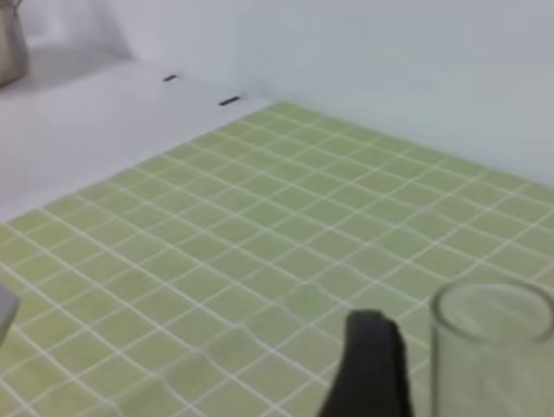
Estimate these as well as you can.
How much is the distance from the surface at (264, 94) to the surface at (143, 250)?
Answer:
0.402 meters.
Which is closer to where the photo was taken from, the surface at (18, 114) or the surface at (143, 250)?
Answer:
The surface at (143, 250).
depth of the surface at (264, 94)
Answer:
1.132 meters.
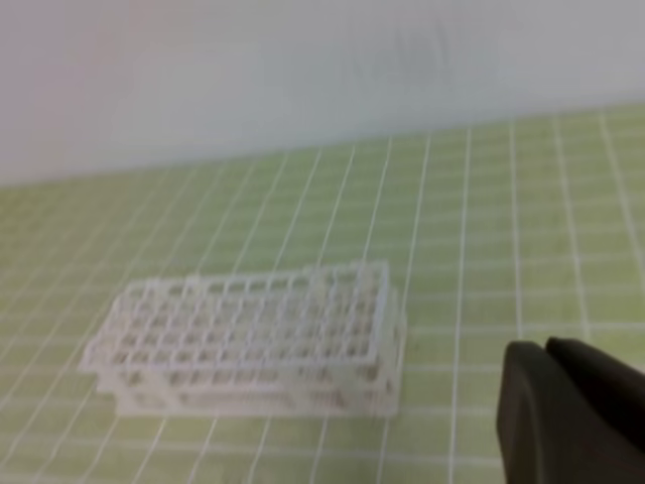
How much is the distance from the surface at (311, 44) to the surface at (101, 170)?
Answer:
0.396 meters.
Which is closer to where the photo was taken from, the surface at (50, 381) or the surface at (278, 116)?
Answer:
The surface at (50, 381).
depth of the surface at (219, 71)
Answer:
0.786 meters.
